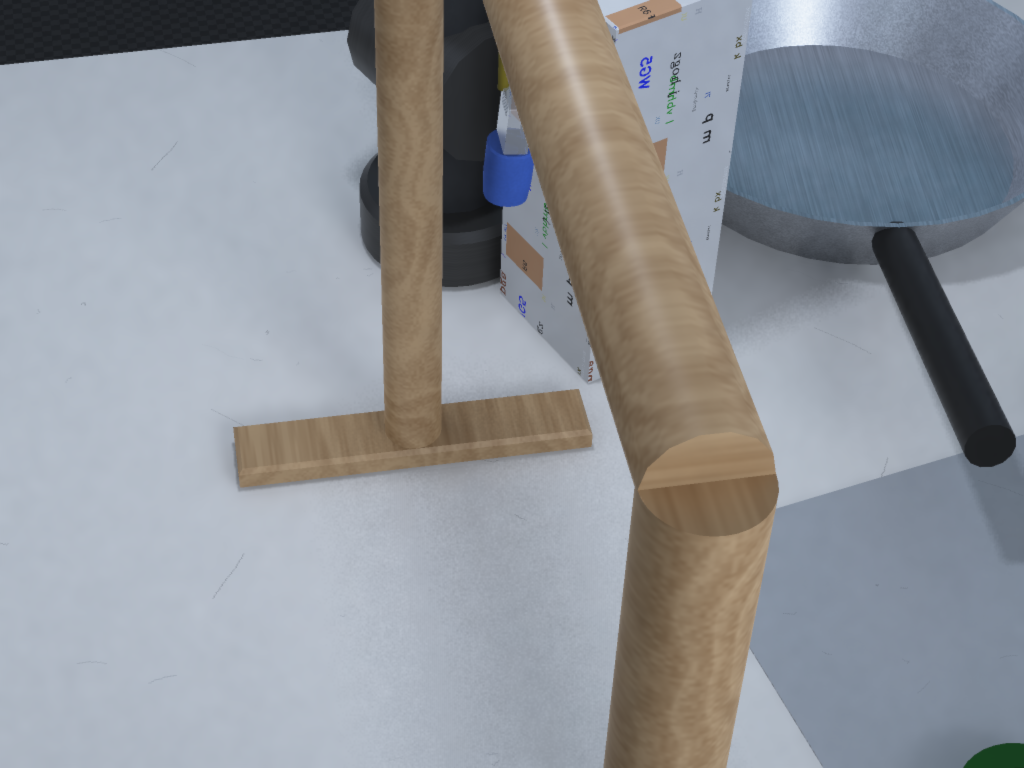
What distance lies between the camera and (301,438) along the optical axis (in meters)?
0.852

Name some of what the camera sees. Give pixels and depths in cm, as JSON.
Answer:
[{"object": "plug", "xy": [507, 158], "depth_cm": 51.3}]

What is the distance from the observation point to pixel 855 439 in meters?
0.878

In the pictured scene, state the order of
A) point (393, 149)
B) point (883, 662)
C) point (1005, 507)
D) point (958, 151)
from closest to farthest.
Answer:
point (393, 149) → point (883, 662) → point (1005, 507) → point (958, 151)

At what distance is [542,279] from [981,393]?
0.214 metres

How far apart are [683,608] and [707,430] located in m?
0.036

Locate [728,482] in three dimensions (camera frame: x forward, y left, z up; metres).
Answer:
(0.339, -0.039, -0.018)

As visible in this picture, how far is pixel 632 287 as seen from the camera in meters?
0.359

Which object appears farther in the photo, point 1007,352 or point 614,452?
point 1007,352

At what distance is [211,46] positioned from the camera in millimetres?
1086

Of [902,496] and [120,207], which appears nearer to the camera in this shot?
[902,496]

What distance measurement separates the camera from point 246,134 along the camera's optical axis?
3.374ft

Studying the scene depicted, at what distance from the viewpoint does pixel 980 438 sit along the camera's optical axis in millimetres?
784

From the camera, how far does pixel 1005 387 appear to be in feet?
2.971

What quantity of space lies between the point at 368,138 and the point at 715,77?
0.273 m

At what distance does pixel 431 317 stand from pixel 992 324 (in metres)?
0.305

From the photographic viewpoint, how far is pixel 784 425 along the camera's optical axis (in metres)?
0.883

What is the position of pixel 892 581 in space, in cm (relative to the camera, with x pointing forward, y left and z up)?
(81.7, -16.4, -8.5)
